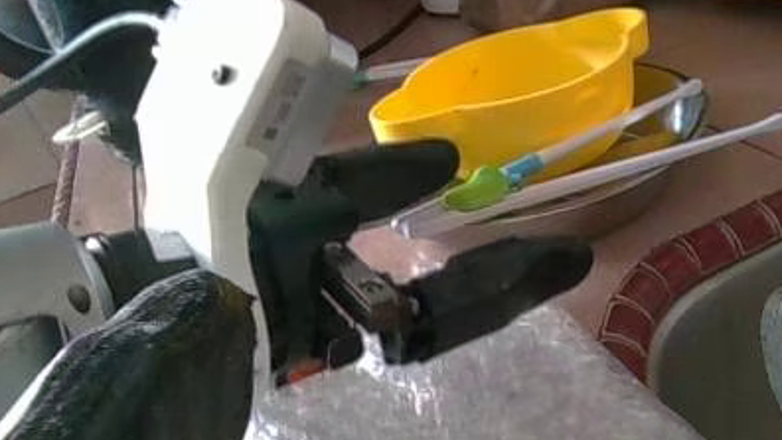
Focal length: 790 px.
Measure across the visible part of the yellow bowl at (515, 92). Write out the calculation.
Actual size ≈ 13.1 cm
Edges: (378, 139), (644, 50)
Size in the image = √((644 − 378)² + (139 − 50)²) = 280 px
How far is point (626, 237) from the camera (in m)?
0.336
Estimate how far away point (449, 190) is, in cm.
30.3
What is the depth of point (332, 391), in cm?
25.0
